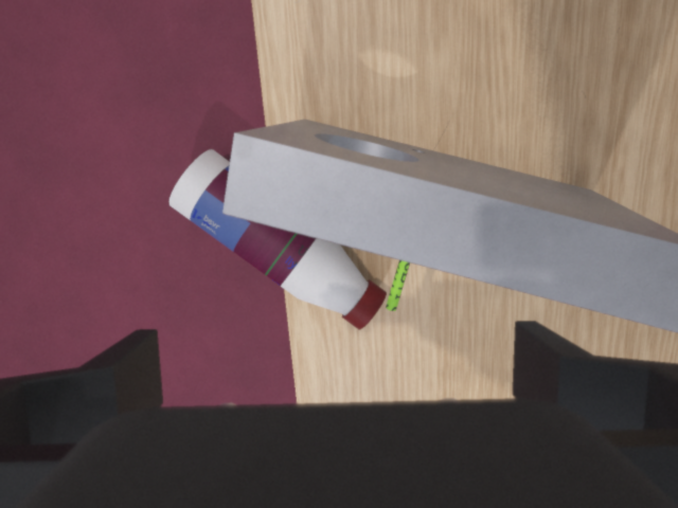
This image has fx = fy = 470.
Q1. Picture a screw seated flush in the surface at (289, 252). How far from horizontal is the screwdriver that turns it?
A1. Approximately 71 degrees.

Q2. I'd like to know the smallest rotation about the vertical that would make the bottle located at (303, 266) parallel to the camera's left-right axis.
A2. Approximately 36 degrees.

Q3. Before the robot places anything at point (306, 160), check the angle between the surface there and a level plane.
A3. Approximately 0 degrees.

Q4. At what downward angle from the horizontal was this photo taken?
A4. Approximately 70 degrees.

